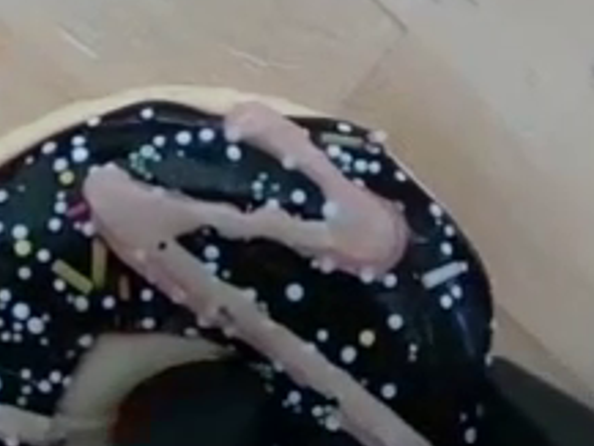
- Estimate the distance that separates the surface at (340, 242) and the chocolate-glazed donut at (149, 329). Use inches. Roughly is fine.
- 1in
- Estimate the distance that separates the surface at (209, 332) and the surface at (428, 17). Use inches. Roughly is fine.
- 3in
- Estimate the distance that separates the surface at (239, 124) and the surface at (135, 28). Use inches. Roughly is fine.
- 2in
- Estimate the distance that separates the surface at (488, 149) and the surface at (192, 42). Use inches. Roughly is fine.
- 2in
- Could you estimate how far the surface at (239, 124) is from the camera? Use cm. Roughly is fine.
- 10cm
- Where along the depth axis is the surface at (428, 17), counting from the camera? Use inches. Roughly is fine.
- 6in
